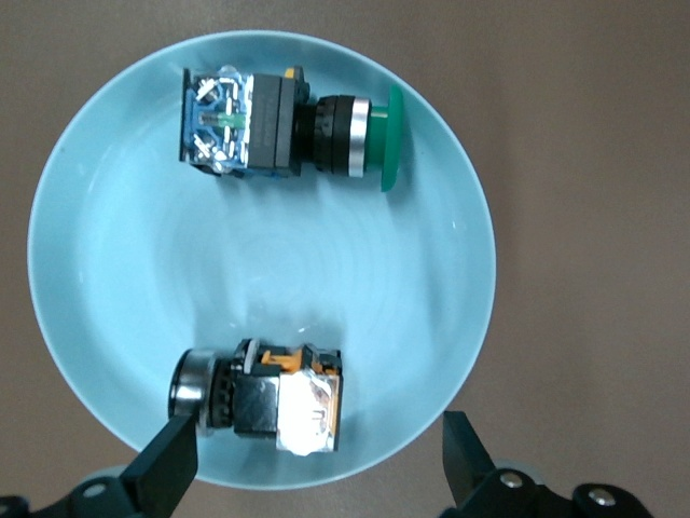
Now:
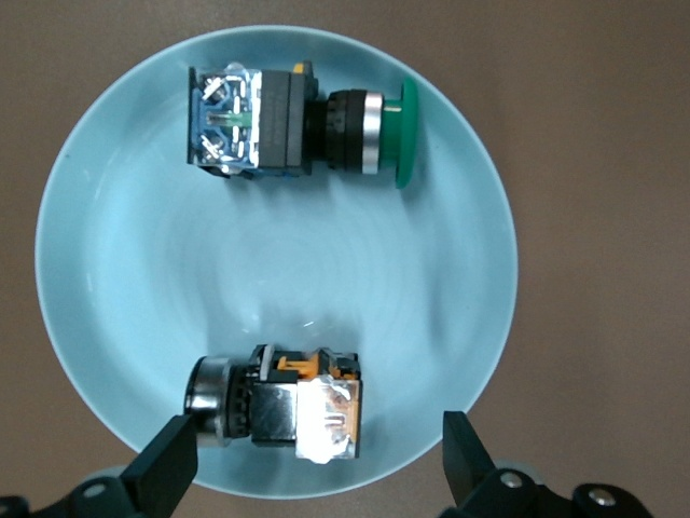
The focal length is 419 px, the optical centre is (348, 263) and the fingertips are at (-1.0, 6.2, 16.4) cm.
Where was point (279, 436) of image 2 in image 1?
[261, 428]
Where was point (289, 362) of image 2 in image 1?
[273, 356]
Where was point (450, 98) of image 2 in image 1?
[436, 106]
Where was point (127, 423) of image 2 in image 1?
[114, 412]
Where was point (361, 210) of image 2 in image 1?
[348, 211]
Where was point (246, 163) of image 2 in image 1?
[236, 163]
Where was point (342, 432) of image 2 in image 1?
[321, 425]
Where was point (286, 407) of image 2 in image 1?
[268, 400]
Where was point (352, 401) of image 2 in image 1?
[332, 396]
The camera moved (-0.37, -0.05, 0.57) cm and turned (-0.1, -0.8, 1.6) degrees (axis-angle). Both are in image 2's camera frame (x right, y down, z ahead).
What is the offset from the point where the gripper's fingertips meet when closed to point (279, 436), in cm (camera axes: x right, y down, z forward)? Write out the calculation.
Same point in image 1: (261, 428)
Lens distortion: small
Corrected for the turn = (261, 428) rotated by (0.1, 0.8, -1.6) degrees = (272, 429)
Parallax in x = 272 − 279 = -7 px, too small to triangulate
Depth ≈ 16.0 cm
Right of the camera = (x − centre x) × depth / focal length = (279 − 348) × 16.0 / 419 = -2.6 cm
Down from the camera = (y − centre y) × depth / focal length = (436 − 263) × 16.0 / 419 = 6.6 cm
From the fingertips = (right, down, depth) − fingertips = (-2.6, 6.6, 16.0) − (-1.0, 6.2, 16.4) = (-1.6, 0.4, -0.4) cm
Between the fingers? yes
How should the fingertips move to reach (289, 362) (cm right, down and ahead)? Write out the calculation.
Same point in image 1: (273, 356)
Lens distortion: small
Corrected for the turn = (273, 356) rotated by (0.1, 0.8, -1.6) degrees = (282, 357)
Parallax in x = 282 − 289 = -7 px, too small to triangulate
Depth ≈ 17.2 cm
Right of the camera = (x − centre x) × depth / focal length = (289 − 348) × 17.2 / 419 = -2.4 cm
Down from the camera = (y − centre y) × depth / focal length = (362 − 263) × 17.2 / 419 = 4.1 cm
From the fingertips = (right, down, depth) − fingertips = (-2.4, 4.1, 17.2) − (-1.0, 6.2, 16.4) = (-1.4, -2.1, 0.8) cm
Between the fingers? no
